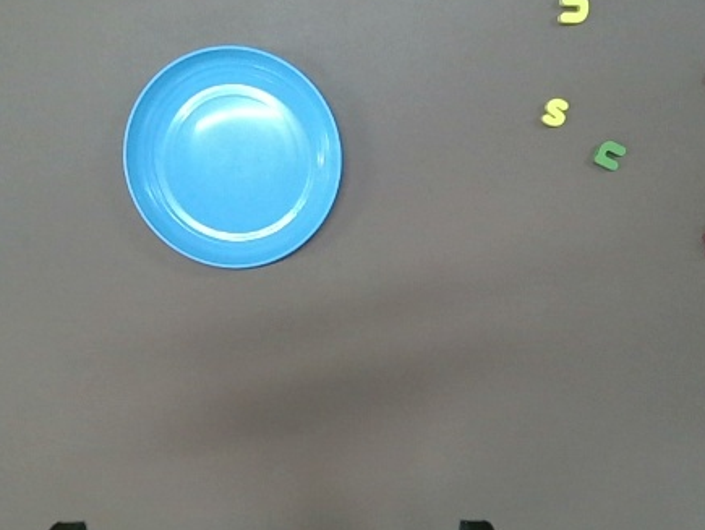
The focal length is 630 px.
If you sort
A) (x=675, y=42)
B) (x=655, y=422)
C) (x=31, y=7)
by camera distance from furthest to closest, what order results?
1. (x=655, y=422)
2. (x=675, y=42)
3. (x=31, y=7)

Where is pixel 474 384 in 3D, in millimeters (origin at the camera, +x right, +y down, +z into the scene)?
(124, 123, 646)

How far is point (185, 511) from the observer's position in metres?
0.65

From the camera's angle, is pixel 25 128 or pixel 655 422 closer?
pixel 25 128

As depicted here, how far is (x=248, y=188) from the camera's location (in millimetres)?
591

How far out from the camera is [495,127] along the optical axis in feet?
1.97

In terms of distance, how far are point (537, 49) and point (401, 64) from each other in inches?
4.89

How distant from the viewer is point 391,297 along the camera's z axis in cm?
62.4

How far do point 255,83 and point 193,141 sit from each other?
7.8 cm

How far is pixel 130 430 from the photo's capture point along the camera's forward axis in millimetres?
633

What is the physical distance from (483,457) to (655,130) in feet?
1.19

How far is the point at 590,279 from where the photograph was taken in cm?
63.3

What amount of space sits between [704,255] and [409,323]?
0.972 feet

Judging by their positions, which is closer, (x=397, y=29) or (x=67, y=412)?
(x=397, y=29)

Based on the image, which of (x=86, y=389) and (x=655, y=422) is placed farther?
(x=655, y=422)

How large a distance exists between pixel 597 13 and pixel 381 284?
0.31m

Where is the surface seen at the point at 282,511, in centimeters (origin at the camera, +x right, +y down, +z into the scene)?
(-7.5, 26.6, 66.0)

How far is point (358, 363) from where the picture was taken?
2.082ft

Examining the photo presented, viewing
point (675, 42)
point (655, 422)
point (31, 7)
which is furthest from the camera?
point (655, 422)

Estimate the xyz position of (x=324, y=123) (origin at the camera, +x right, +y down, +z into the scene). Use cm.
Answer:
(-2.6, -12.6, 57.3)

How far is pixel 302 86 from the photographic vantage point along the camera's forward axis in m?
0.56

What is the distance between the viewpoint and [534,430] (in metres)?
0.66

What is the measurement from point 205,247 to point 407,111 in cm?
22.8
